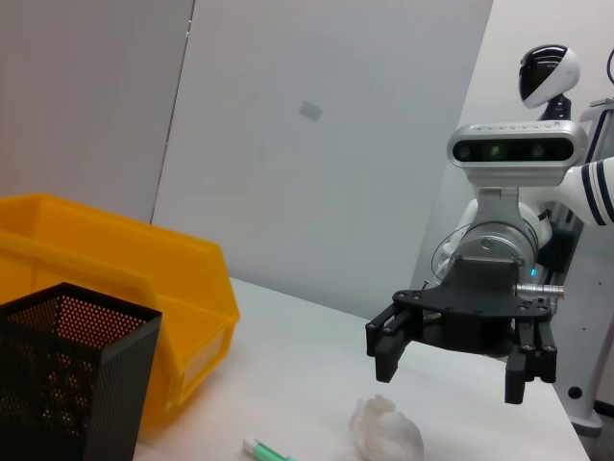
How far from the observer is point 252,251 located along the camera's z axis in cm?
86.9

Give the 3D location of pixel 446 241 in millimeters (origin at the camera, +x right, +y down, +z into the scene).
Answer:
(516, 39, 2179)

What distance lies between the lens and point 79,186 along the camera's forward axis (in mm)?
672

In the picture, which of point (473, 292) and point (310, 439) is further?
point (310, 439)

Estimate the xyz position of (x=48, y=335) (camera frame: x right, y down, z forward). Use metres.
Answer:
(-0.134, 0.054, 0.304)

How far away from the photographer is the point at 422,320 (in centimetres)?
40.7

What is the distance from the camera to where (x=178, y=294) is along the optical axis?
530 mm

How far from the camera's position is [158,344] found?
392 mm

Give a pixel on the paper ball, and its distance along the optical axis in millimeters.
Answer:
(388, 432), 445 millimeters

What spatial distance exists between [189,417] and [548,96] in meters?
1.841

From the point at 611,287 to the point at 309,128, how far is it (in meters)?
1.495

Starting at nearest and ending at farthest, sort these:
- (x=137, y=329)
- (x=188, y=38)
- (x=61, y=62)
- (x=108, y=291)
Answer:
1. (x=137, y=329)
2. (x=108, y=291)
3. (x=61, y=62)
4. (x=188, y=38)

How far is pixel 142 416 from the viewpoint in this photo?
0.416m

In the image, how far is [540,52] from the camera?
6.452 ft

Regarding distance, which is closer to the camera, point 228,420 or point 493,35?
point 228,420

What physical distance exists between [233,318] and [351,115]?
40.3 cm

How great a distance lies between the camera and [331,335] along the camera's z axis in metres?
0.717

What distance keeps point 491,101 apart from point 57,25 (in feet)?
6.934
